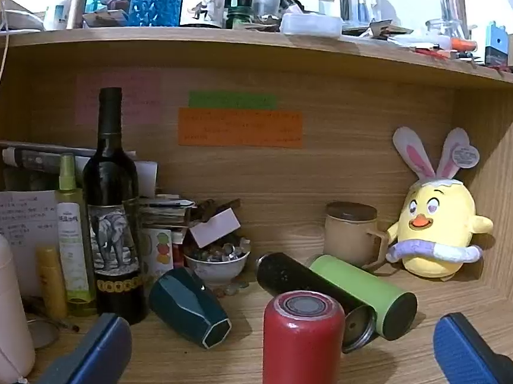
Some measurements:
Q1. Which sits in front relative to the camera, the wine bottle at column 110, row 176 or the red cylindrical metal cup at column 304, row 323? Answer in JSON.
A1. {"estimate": "red cylindrical metal cup"}

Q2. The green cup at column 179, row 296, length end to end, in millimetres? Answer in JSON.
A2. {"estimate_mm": 103}

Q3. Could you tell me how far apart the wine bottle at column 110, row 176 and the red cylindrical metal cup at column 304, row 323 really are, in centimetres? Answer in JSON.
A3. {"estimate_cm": 28.1}

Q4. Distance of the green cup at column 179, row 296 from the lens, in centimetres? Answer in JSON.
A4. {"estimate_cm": 40.2}

